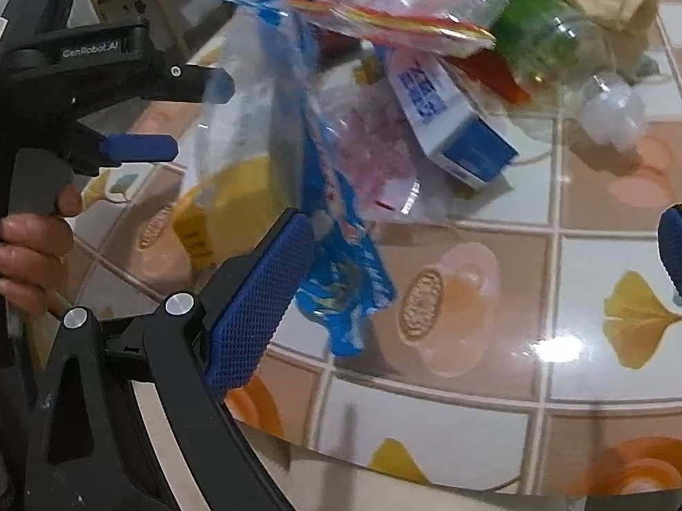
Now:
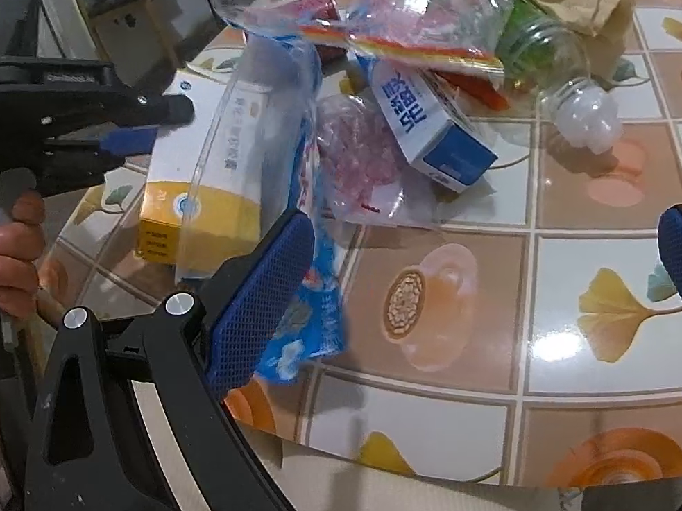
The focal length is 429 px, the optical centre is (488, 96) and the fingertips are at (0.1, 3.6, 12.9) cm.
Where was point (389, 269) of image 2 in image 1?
[405, 268]
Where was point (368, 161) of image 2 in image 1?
[381, 155]
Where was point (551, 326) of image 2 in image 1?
[575, 331]
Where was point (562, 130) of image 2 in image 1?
[585, 126]
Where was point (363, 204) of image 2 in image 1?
[375, 200]
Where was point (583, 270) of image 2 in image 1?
[607, 272]
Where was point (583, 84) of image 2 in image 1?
[608, 79]
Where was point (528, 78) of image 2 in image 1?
[550, 72]
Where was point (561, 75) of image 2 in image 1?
[585, 70]
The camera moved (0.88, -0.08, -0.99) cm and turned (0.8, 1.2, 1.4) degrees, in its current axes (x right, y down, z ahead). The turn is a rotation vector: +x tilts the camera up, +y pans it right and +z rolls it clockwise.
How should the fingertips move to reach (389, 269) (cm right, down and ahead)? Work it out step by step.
Same point in image 1: (405, 268)
Lens distortion: too large to triangulate
Depth by eye ≈ 21.5 cm
Right of the camera ≈ -5.4 cm
Down from the camera ≈ 9.4 cm
Offset = (right, down, depth) - fingertips = (-5.4, 9.4, 21.5) - (0.1, 3.6, 12.9) = (-5.5, 5.8, 8.6) cm
Between the fingers? no
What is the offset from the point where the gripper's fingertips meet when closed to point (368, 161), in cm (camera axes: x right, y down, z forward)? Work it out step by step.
Same point in image 1: (381, 155)
Lens distortion: small
Without the rotation = (381, 155) rotated by (-0.8, -1.2, -1.4) degrees = (373, 164)
Disparity in x = 373 - 368 = 5 px, too small to triangulate
Depth by eye ≈ 25.7 cm
Right of the camera ≈ -7.5 cm
Down from the camera ≈ 4.1 cm
Offset = (right, down, depth) - fingertips = (-7.5, 4.1, 25.7) - (0.1, 3.6, 12.9) = (-7.6, 0.5, 12.8) cm
Between the fingers? no
